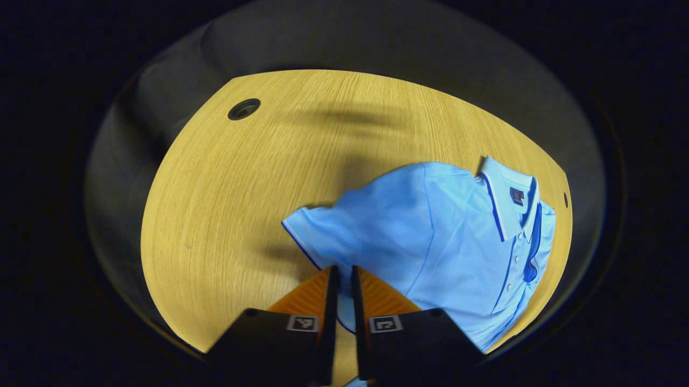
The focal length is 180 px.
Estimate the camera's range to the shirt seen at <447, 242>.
142 mm
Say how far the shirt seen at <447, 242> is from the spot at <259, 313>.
167 mm
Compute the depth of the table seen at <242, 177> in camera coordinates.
163 mm
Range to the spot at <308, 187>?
160 mm
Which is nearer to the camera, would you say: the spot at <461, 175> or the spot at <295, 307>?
The spot at <295, 307>
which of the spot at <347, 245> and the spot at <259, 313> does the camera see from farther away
The spot at <347, 245>
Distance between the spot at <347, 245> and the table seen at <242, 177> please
136 mm
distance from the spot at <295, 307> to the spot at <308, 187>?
116 mm
